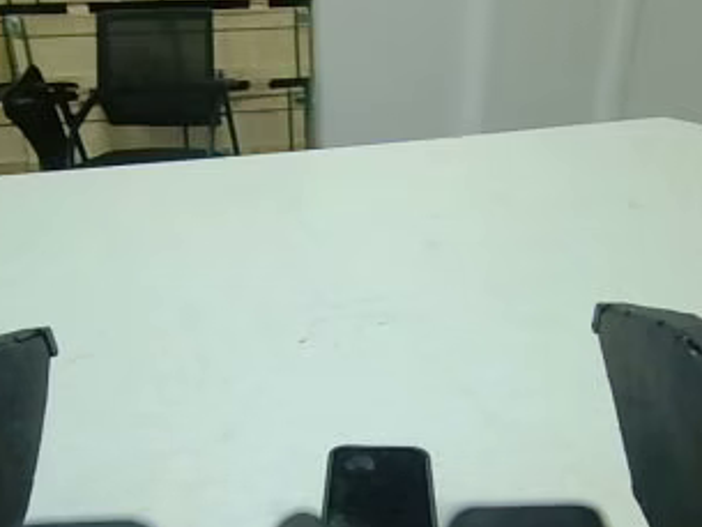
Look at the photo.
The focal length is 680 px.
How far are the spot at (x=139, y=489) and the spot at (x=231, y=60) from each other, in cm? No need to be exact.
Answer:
275 centimetres
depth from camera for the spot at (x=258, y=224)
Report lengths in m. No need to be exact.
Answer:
0.37 metres
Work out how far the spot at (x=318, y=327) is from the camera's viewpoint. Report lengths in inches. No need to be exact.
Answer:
10 inches
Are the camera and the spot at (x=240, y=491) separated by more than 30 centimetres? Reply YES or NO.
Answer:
NO
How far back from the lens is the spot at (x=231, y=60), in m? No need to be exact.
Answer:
2.76 metres
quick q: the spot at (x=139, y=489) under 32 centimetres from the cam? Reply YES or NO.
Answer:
YES
